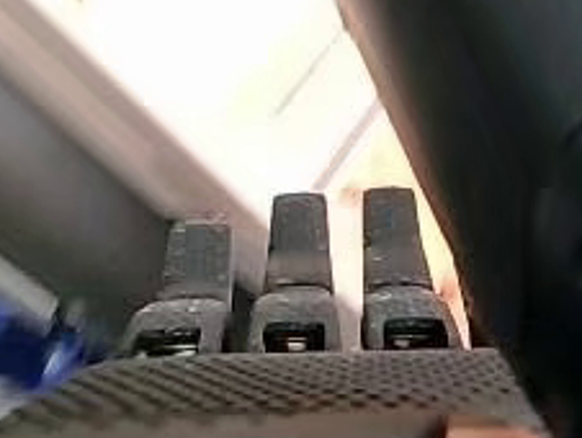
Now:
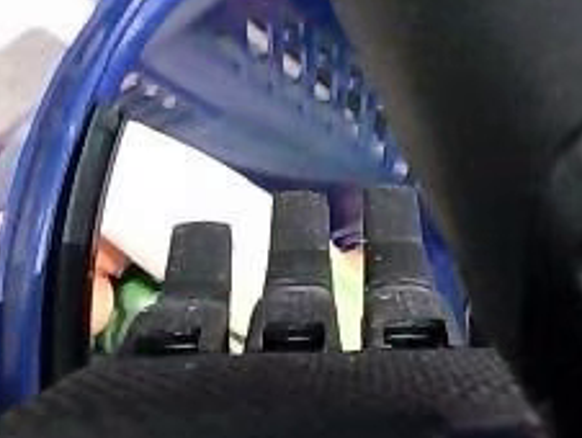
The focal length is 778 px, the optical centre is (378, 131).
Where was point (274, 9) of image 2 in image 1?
hidden
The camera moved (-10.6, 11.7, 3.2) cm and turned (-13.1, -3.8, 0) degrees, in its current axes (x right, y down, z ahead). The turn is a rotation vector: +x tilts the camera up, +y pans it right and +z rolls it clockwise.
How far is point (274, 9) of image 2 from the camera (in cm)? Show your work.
Match in image 1: hidden, so can't triangulate
Estimated depth: about 40.6 cm
